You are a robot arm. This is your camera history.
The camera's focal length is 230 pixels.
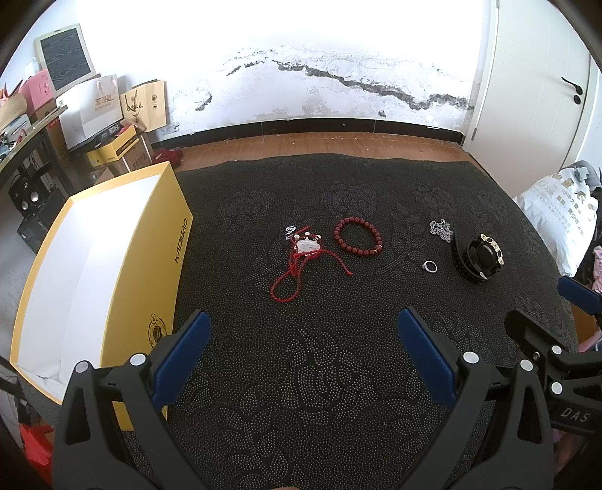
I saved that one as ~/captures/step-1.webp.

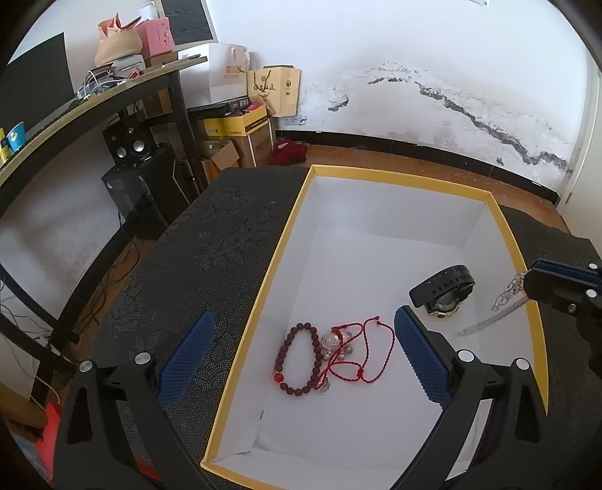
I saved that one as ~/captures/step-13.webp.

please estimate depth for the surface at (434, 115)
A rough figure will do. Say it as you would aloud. one thousand one hundred sixteen millimetres
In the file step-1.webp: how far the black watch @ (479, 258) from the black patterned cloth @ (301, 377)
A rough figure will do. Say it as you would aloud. two hundred eighty-one millimetres
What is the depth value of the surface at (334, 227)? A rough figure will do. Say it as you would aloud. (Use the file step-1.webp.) three hundred seventeen millimetres
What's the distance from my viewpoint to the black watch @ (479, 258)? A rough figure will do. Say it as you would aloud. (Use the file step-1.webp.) two hundred fifty-seven millimetres
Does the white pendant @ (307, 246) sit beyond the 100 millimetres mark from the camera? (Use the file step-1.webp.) yep
